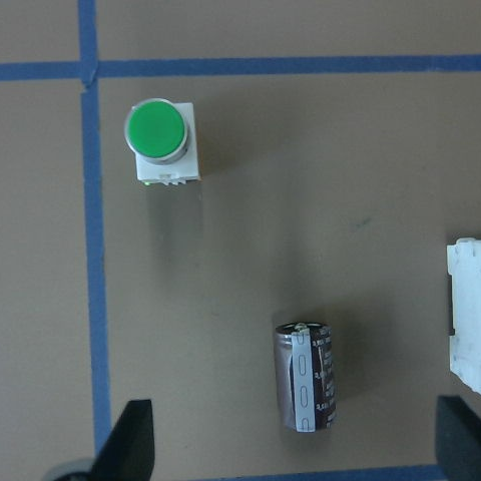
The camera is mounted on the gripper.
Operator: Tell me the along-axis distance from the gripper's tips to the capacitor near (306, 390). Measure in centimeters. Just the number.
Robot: 8.5
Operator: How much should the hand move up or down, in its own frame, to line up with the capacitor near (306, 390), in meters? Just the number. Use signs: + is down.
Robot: 0.031
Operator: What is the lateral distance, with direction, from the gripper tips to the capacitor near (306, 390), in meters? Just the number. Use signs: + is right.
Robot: 0.015
